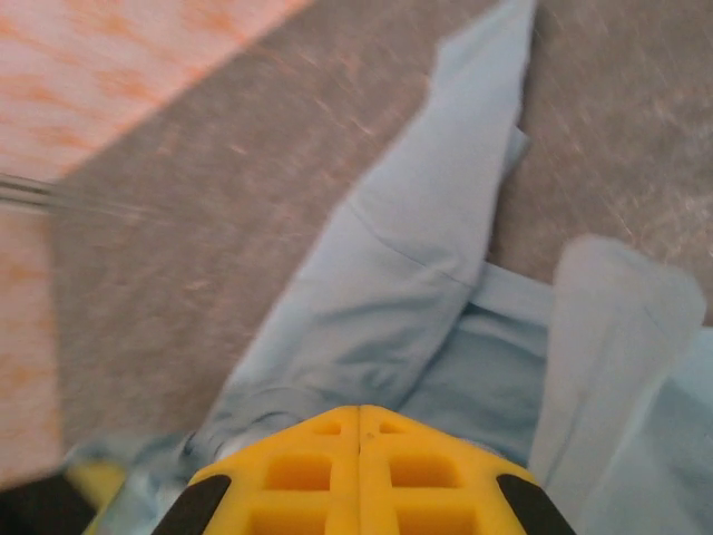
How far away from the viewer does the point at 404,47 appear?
336 millimetres

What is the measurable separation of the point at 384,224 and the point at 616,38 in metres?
0.19

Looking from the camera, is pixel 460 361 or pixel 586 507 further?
pixel 460 361

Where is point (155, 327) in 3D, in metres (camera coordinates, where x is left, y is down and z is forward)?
(0.220, 0.068, 0.463)

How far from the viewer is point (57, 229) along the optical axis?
1.942 feet

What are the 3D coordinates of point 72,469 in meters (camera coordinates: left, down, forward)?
(0.192, 0.137, 0.287)

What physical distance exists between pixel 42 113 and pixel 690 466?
0.66 metres

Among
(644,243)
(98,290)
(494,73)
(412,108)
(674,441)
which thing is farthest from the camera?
(98,290)

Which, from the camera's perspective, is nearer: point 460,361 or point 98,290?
point 460,361

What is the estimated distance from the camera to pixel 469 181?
0.978 feet

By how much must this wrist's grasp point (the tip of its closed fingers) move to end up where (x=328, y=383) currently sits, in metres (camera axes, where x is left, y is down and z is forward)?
(0.026, 0.059, 0.249)

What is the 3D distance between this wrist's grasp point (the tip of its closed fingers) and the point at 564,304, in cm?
19.4

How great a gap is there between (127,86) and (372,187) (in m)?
0.33

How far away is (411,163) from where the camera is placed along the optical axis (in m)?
0.32

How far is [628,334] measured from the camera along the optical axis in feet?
0.74

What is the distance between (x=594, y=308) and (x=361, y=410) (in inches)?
7.80

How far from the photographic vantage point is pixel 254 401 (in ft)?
1.20

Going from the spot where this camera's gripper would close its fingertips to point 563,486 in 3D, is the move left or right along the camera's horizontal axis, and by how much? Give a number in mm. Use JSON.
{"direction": "right", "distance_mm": 102}

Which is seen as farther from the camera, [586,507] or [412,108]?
[412,108]

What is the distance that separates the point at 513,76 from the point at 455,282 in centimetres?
14.2

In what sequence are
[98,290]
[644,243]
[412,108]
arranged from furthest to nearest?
[98,290] → [412,108] → [644,243]

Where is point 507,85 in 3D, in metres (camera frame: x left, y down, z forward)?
(-0.097, -0.119, 0.288)

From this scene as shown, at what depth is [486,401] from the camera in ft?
0.93

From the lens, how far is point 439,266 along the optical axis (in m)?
0.30

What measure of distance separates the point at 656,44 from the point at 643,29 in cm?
1.2

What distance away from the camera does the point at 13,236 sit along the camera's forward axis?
60.7 centimetres

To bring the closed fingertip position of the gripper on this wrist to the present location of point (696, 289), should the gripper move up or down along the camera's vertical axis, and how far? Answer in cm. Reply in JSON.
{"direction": "up", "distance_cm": 2.2}
